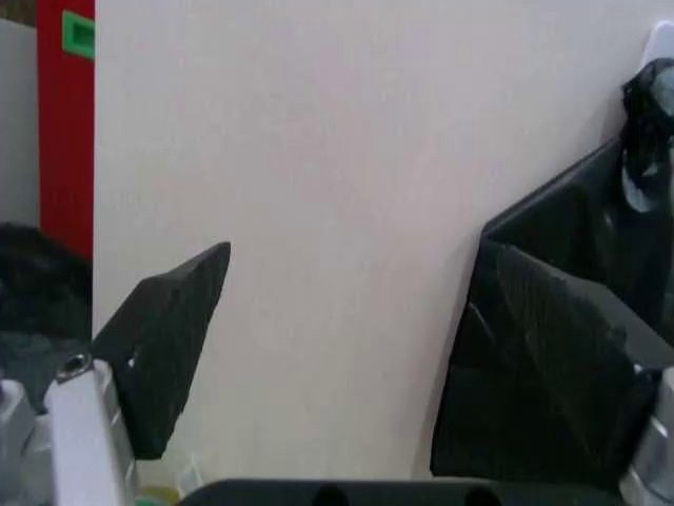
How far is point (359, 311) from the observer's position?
44.0 centimetres

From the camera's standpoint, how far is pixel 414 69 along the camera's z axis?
37.6 cm

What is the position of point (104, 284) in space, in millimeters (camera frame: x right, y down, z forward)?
(-287, 28, 426)

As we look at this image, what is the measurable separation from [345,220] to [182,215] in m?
0.195

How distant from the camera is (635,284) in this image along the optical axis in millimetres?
399

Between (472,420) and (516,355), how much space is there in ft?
0.268

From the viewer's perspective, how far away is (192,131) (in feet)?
1.269

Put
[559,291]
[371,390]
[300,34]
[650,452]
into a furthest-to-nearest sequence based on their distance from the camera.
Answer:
[371,390] → [300,34] → [559,291] → [650,452]

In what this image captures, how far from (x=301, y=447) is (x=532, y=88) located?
0.447 m

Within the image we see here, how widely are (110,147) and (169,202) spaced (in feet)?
0.256

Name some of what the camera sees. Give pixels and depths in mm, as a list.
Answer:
- wall [337,211]: 411 mm

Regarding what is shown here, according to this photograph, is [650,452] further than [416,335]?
No

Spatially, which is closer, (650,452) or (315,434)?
(650,452)

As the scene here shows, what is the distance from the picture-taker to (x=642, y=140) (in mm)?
371

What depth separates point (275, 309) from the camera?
438 mm

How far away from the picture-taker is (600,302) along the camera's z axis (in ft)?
0.293

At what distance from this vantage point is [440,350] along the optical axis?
453 millimetres

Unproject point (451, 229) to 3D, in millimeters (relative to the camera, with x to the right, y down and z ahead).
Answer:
(142, -23, 417)
